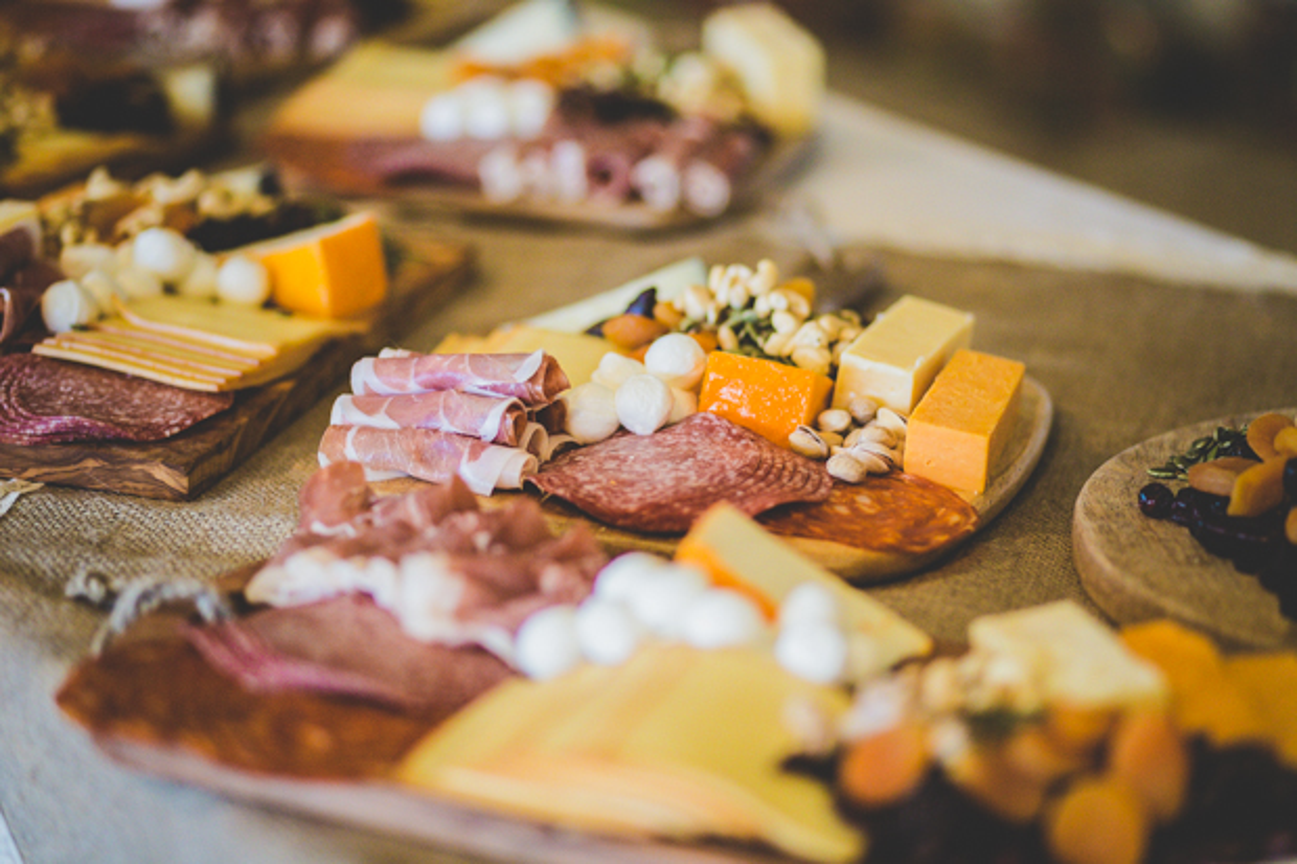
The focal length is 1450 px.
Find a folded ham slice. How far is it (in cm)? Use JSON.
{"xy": [463, 375], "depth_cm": 63.9}
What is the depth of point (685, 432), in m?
0.63
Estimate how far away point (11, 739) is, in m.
0.54
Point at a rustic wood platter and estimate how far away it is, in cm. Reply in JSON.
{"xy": [839, 553], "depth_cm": 58.1}
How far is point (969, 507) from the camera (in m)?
0.61
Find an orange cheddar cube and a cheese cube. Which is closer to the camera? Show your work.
Orange cheddar cube: at (965, 421), depth ~ 61.5 cm
Cheese cube: at (787, 572), depth ~ 51.8 cm
Compare the depths: 51.8 < 61.5
Closer to the camera: cheese cube
